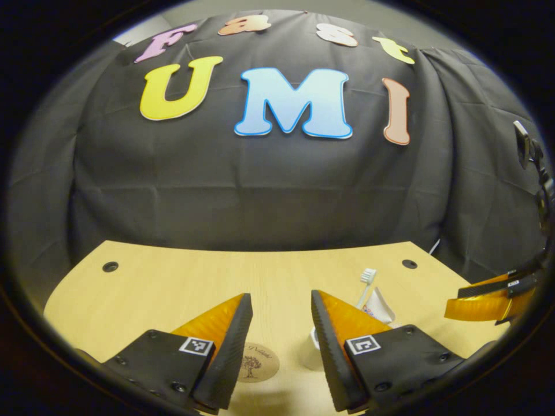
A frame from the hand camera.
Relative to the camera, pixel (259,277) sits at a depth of 41.8 centimeters.
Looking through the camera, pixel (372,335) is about 6.0 centimeters away.
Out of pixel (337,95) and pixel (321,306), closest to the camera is pixel (321,306).
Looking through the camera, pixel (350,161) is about 65.0 centimeters away.
